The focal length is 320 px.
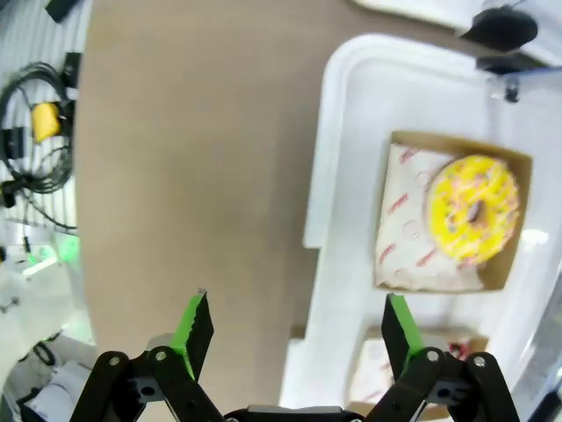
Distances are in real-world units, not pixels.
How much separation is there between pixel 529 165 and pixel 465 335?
17.9 centimetres

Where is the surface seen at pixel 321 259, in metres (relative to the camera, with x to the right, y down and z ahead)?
(0.035, 0.036, 0.270)

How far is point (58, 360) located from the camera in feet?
5.054

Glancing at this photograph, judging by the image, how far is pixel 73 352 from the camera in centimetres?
149.7

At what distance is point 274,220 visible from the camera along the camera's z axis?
0.945ft

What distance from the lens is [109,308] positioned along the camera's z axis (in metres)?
0.336

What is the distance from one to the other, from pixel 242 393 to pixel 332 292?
0.183 metres

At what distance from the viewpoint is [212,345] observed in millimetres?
333

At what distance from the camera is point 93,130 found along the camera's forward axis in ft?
0.925

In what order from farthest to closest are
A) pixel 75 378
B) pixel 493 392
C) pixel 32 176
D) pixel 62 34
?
pixel 75 378
pixel 32 176
pixel 62 34
pixel 493 392

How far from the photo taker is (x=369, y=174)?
0.260 m

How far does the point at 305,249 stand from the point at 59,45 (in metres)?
0.529

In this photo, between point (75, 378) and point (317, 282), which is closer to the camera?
point (317, 282)

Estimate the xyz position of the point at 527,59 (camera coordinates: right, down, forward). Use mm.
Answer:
(238, -154, 213)

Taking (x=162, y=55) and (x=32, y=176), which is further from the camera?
(x=32, y=176)

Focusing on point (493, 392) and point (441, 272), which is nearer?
point (493, 392)

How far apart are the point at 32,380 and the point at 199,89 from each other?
2674mm

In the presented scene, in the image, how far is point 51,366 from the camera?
1.539 meters

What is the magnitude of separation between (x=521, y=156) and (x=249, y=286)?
0.927 feet

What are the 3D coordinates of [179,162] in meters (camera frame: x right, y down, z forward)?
(-0.094, -0.052, 0.282)

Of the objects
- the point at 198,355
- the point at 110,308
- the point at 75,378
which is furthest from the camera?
the point at 75,378

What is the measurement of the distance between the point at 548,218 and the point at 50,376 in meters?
2.527

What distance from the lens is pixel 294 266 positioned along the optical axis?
29.8 cm
